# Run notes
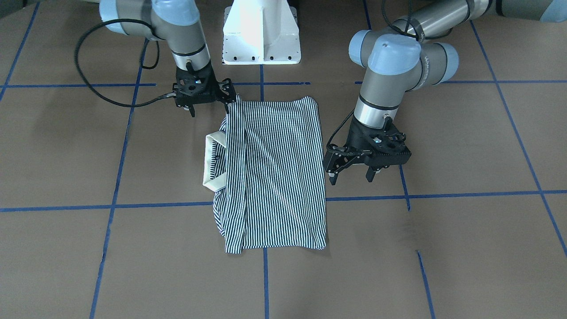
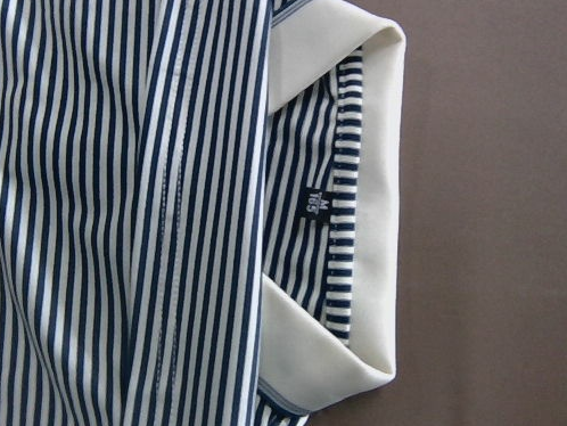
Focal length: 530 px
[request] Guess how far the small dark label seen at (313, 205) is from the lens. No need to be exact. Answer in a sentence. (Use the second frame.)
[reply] Looking through the camera, the small dark label seen at (313, 205) is about 233 mm away.
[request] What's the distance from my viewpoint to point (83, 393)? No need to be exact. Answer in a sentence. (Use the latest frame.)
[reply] In camera coordinates, point (83, 393) has a depth of 224 mm.
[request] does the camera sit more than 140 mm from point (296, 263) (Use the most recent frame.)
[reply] yes
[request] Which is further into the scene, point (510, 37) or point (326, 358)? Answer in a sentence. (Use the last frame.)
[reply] Checking point (510, 37) against point (326, 358), the farther from the camera turns out to be point (510, 37).
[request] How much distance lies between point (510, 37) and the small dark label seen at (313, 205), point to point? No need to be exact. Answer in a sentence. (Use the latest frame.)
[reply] The real-world distance between point (510, 37) and the small dark label seen at (313, 205) is approximately 126 mm.
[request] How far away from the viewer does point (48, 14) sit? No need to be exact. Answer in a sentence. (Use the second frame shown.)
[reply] The depth at point (48, 14) is 253 mm.
